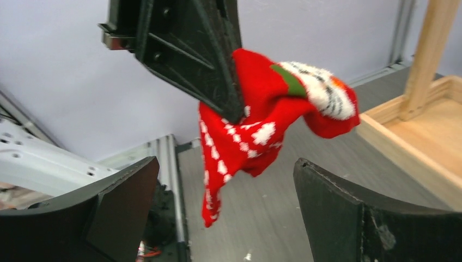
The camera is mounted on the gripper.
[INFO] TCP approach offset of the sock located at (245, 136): 0.7 cm
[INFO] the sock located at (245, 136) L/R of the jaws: Right
